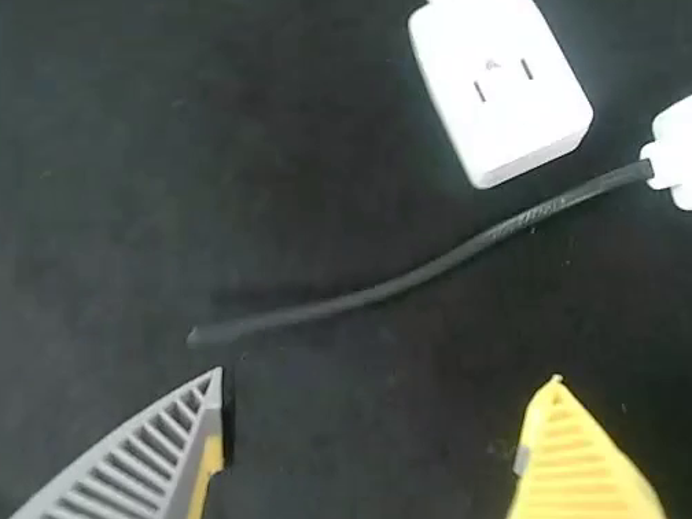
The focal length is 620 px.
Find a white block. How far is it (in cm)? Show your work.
Pixel: (691, 147)
Opposite edges: (677, 102), (677, 206)
Size in pixels = 206 - 102 = 104 px
Actual size ~ 2.7 cm
Depth = focal length * actual size / size in pixels = 620 * 2.7 / 104 = 16.1 cm
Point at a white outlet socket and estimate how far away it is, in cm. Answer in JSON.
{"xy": [499, 78], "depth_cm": 16.2}
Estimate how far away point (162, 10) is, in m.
0.197
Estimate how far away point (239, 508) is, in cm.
19.3
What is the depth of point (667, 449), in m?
0.173
